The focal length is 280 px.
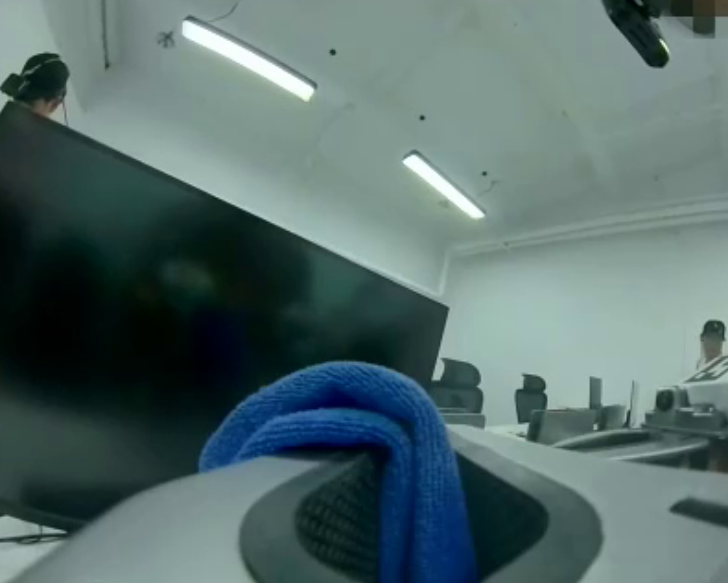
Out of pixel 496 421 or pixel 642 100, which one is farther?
pixel 496 421

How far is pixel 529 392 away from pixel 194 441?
110.13 inches

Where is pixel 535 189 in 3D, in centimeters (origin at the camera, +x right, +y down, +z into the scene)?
(213.2, -132.4, 297.8)

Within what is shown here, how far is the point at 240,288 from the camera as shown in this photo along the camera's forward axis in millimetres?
288

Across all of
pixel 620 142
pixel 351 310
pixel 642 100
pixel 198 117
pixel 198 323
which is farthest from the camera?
pixel 198 117

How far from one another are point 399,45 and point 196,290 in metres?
2.688

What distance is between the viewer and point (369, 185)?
3910 millimetres

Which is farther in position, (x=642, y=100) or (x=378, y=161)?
(x=378, y=161)

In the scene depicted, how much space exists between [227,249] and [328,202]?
140.90 inches

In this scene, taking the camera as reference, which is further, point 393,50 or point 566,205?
point 566,205

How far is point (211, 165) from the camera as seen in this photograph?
2.934m

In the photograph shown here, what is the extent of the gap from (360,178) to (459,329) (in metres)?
2.632

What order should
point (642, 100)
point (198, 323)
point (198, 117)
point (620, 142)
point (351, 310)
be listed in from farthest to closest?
point (198, 117), point (620, 142), point (642, 100), point (351, 310), point (198, 323)

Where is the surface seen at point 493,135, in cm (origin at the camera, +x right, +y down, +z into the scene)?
(131.5, -167.3, 250.4)

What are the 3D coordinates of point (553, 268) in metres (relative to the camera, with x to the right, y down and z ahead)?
(2.369, -0.299, 2.983)

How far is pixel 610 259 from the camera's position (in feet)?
7.895

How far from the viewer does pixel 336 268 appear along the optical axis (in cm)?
35.1

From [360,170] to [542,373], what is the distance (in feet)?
11.404

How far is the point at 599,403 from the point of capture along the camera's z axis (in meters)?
1.716

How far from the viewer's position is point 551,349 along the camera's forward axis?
271.4 cm

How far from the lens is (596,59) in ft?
4.275

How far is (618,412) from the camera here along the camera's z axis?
161.4cm

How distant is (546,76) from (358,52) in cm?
165.3
